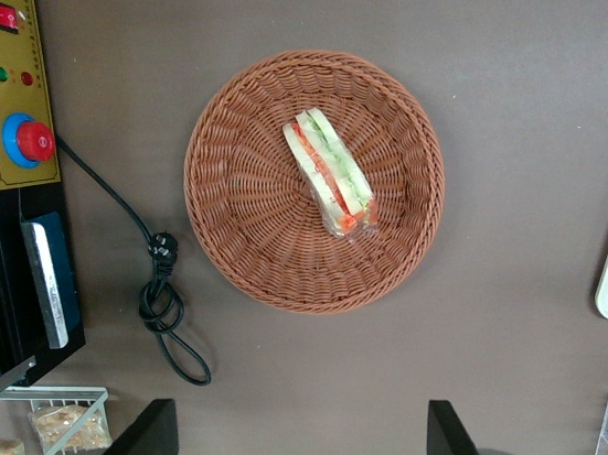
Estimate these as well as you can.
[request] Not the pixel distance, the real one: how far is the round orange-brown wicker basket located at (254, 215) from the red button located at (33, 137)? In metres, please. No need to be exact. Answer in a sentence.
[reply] The Euclidean distance from the round orange-brown wicker basket located at (254, 215) to the red button located at (33, 137) measures 0.25 m.
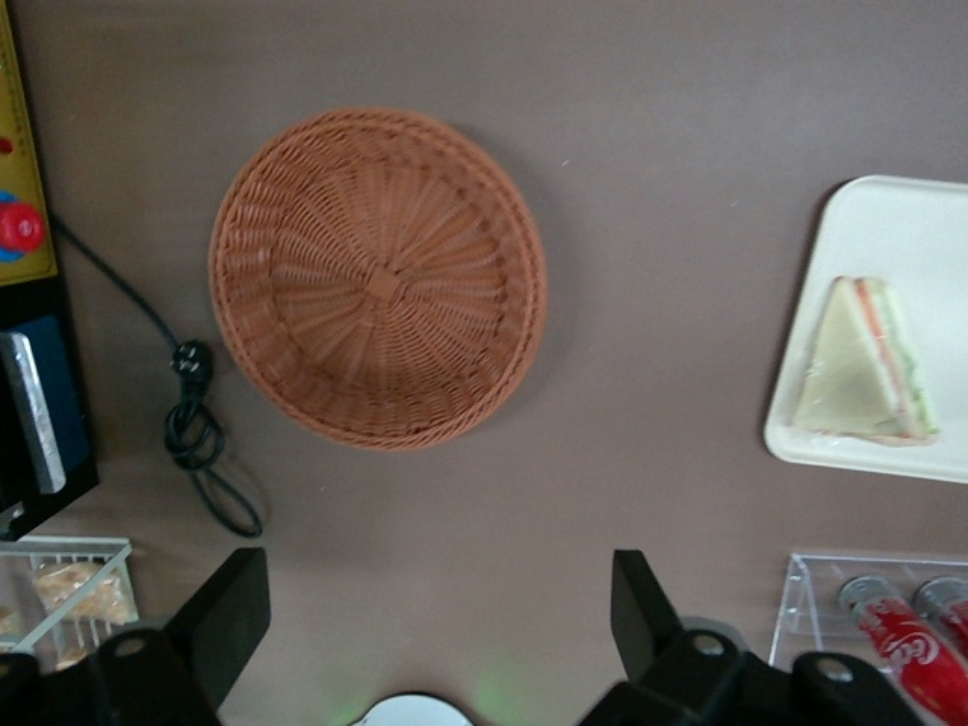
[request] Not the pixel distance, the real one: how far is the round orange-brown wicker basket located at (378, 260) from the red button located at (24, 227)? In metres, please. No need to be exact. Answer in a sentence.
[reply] The Euclidean distance from the round orange-brown wicker basket located at (378, 260) to the red button located at (24, 227) measures 0.30 m.
